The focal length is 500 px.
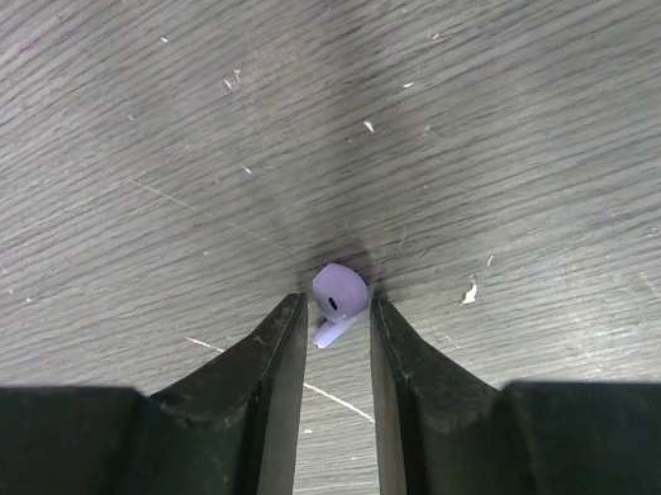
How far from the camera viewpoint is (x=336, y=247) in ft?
0.46

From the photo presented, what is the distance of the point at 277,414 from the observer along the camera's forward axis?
0.270 ft

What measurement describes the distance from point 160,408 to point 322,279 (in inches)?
4.03

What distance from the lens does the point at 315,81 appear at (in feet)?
0.37

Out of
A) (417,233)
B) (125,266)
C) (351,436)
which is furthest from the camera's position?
(351,436)

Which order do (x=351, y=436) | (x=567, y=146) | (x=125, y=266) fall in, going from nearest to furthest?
(x=567, y=146), (x=125, y=266), (x=351, y=436)

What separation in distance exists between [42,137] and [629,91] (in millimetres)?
146

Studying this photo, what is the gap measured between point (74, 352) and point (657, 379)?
20.3 cm

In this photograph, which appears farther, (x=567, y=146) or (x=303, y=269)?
(x=303, y=269)

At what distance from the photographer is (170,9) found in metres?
0.11

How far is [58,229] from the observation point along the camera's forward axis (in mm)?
155

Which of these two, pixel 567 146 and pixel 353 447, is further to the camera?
pixel 353 447

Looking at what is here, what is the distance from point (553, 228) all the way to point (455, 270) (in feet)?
0.09

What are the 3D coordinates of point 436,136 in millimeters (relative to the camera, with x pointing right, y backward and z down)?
(25, -116, -26)

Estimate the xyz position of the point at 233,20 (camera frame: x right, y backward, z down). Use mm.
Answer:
(-21, -109, -50)

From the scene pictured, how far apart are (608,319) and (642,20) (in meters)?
0.08

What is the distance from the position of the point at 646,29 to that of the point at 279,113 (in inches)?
3.12

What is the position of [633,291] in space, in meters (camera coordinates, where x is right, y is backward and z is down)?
(0.082, -0.131, 0.012)

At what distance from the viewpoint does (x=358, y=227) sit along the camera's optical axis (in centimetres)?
13.5

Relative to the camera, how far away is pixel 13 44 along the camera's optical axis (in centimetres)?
12.2

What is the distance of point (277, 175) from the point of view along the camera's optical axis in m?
0.13

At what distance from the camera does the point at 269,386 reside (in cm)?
8.0

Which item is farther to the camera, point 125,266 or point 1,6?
point 125,266
